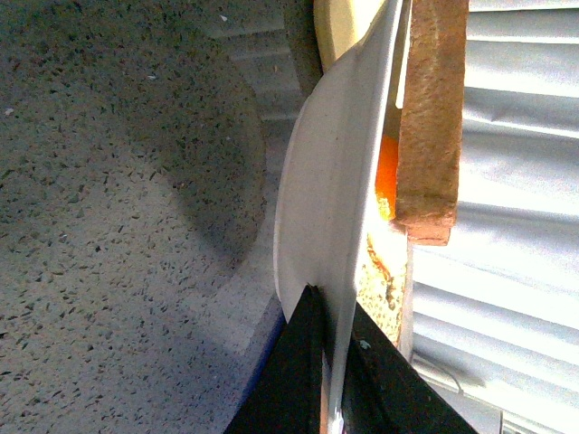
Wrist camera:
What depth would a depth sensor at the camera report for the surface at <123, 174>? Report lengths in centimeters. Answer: 13.1
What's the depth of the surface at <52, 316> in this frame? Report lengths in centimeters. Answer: 11.9
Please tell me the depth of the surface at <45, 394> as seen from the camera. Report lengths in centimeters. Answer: 12.2
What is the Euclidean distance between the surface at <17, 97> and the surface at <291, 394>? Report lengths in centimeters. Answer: 10.5
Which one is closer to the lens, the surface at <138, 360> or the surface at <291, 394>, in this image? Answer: surface at <291, 394>
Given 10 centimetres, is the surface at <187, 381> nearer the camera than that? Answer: No.
